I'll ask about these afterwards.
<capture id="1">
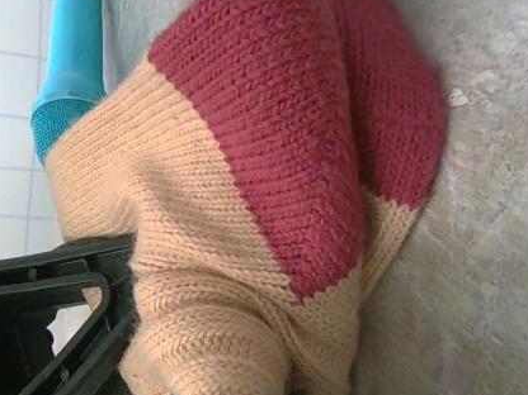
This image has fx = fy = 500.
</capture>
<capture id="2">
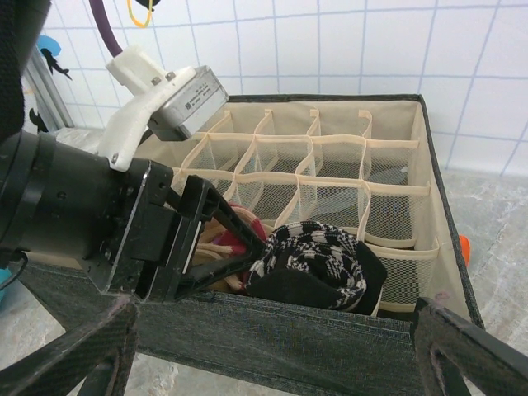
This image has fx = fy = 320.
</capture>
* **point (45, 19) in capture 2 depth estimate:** 12.4cm
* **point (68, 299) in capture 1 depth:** 12.8cm
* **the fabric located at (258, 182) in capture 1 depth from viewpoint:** 8.1cm
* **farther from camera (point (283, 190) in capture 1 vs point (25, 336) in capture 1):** point (25, 336) in capture 1
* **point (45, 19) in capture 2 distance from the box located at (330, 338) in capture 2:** 19.9cm
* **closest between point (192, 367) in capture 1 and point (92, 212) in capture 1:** point (192, 367) in capture 1
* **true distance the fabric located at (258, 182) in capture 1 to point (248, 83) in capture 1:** 1.5cm
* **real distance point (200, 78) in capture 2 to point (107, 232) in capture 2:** 9.7cm
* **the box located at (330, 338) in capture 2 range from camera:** 18.0cm
